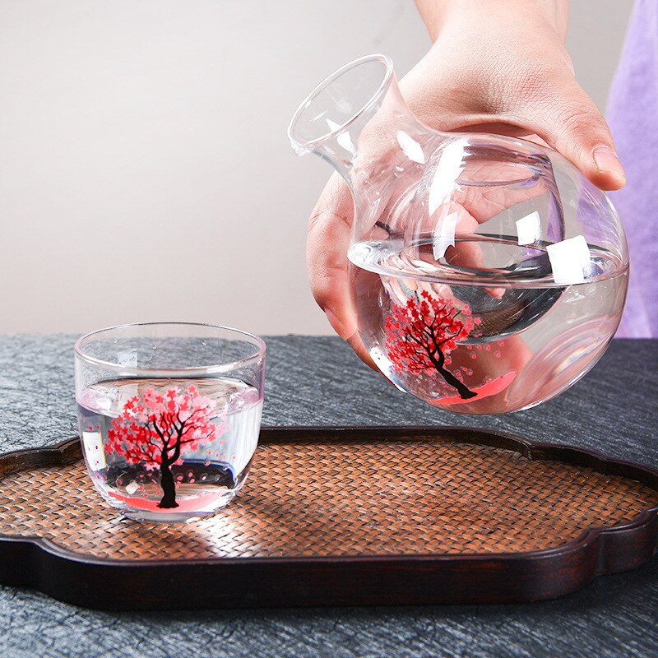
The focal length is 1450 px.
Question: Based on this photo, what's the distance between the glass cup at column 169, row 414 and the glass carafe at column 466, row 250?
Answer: roughly 122 mm

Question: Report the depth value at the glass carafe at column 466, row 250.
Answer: roughly 524 mm

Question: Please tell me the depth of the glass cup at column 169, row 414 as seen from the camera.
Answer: roughly 510 mm

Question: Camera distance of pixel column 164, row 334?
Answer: roughly 567 mm

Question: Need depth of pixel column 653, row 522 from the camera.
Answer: roughly 525 mm

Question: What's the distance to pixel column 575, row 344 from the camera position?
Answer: roughly 530 mm

